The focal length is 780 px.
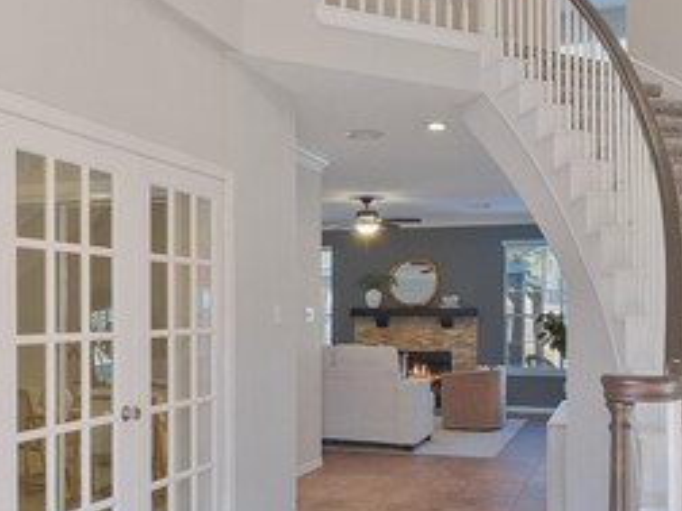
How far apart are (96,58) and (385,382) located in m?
4.84

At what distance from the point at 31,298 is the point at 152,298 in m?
0.74

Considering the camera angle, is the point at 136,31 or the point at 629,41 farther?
the point at 629,41

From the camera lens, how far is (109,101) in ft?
10.8

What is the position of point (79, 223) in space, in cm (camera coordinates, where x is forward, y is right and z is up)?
(311, -100, 11)

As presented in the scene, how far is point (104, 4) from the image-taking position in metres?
3.29

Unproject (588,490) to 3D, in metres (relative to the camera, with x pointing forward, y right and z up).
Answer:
(3.42, 1.14, -1.08)

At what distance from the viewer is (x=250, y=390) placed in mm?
4347

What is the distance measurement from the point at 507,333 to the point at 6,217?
9.11 meters

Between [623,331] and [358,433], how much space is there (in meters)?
4.82

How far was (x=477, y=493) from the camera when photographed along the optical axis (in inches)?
221

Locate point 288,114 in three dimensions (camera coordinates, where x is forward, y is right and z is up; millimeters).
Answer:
(4870, -303, 837)

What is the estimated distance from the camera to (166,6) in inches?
142

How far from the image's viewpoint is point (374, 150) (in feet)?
20.9

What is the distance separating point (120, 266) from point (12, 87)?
2.74 ft

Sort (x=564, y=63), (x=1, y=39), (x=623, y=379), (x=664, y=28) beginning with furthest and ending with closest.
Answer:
(x=664, y=28)
(x=564, y=63)
(x=1, y=39)
(x=623, y=379)

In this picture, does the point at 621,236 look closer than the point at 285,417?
Yes

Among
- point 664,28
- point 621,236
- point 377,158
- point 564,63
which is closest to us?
point 621,236

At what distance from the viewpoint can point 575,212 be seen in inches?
150

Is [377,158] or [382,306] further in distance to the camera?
[382,306]

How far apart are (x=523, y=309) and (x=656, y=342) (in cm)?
866

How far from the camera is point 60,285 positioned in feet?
9.88

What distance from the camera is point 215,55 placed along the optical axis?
161 inches
